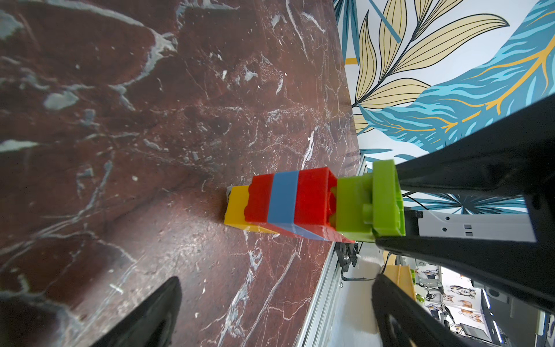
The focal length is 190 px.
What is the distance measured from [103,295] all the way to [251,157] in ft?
0.479

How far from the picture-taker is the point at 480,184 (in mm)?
113

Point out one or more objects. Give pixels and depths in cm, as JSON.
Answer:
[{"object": "metal rail", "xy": [318, 288], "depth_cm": 31.7}, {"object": "lime-green lego brick", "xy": [371, 207], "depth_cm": 9.4}]

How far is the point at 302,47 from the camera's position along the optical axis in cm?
33.6

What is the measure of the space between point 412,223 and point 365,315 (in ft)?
1.064

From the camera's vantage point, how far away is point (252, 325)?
0.626 feet

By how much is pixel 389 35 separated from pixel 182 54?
0.593 meters

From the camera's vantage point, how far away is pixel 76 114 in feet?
0.330

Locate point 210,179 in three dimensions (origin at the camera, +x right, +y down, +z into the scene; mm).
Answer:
(-57, 5, 164)

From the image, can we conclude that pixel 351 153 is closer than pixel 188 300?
No

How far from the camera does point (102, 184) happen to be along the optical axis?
0.351 feet

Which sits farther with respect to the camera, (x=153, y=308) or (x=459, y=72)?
(x=459, y=72)

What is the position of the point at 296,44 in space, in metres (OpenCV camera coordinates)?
(0.032, -0.197, 0.318)

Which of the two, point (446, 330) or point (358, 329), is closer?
point (446, 330)

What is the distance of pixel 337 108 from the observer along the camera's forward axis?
1.592 feet

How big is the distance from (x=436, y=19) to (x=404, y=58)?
9.1 cm

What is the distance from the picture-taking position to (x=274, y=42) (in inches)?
10.41

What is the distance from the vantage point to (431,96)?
1.766 ft
